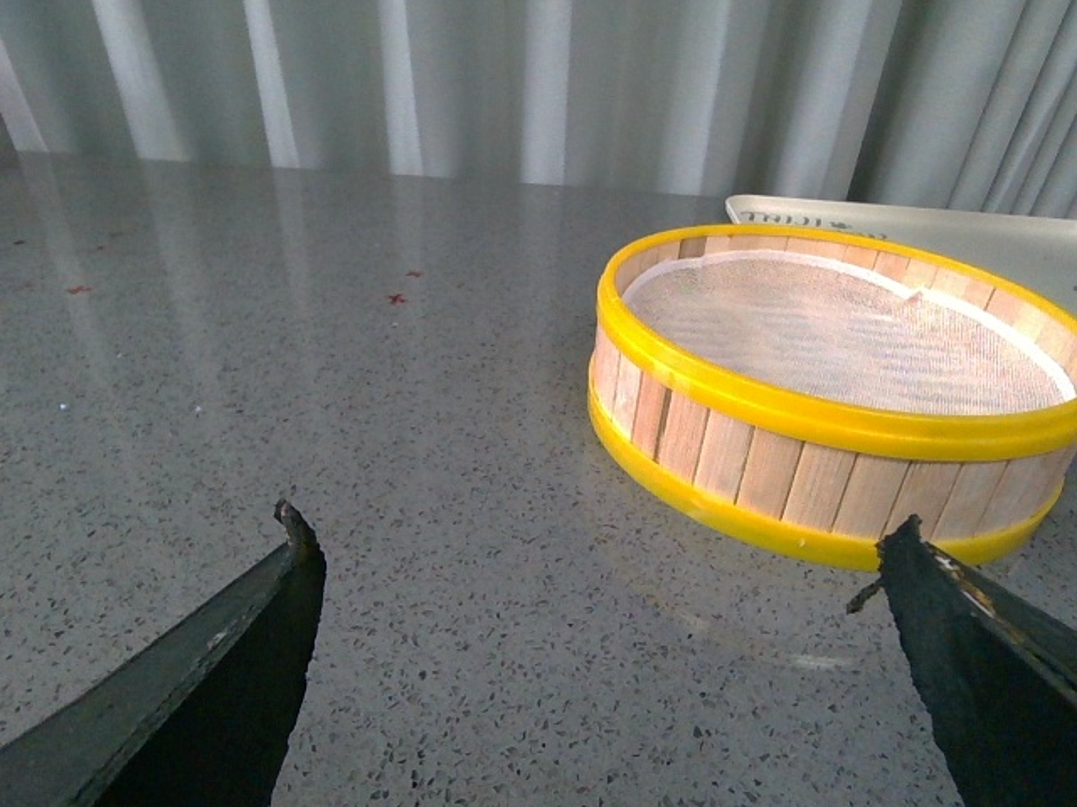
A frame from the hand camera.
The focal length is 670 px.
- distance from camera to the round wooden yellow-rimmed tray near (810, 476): 24 cm.
